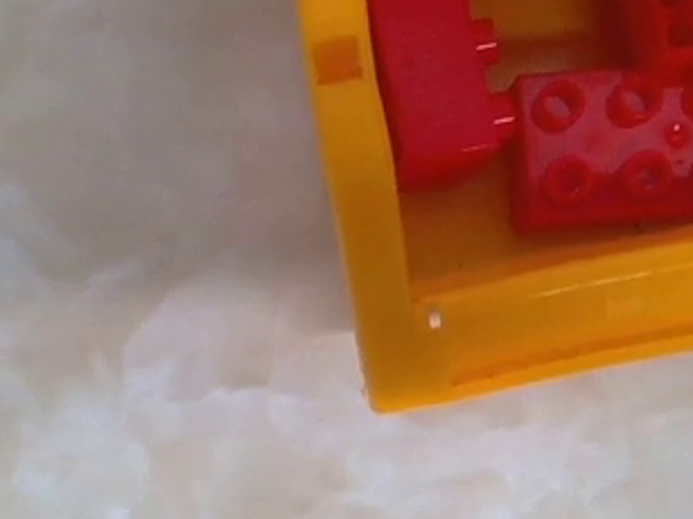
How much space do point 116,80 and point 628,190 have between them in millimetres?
120

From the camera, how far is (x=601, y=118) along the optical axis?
0.19 meters

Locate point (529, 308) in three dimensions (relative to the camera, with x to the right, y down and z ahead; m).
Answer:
(0.033, 0.009, 0.164)

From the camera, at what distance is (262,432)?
202mm

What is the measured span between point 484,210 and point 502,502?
0.214ft

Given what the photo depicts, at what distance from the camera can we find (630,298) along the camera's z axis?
6.58 inches

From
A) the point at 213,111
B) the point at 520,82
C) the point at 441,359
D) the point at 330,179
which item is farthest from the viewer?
the point at 213,111

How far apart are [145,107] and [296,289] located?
0.06 m

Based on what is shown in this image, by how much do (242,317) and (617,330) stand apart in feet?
0.27

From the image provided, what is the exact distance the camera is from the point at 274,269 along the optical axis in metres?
0.21

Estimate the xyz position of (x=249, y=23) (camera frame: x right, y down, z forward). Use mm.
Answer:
(-23, -57, 212)

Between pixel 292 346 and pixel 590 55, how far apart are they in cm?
9.6

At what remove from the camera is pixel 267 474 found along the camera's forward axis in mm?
201

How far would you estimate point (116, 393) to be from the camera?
20.2cm

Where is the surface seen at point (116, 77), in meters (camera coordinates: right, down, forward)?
(-0.056, -0.044, 0.210)

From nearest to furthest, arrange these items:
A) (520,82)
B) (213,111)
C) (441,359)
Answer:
(441,359), (520,82), (213,111)

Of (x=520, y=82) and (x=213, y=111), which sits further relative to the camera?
(x=213, y=111)

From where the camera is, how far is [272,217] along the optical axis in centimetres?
20.7

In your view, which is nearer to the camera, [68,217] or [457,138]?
[457,138]

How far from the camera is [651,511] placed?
0.20m

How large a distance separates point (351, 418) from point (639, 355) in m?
0.07

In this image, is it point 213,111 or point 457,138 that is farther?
point 213,111

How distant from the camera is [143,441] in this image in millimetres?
201
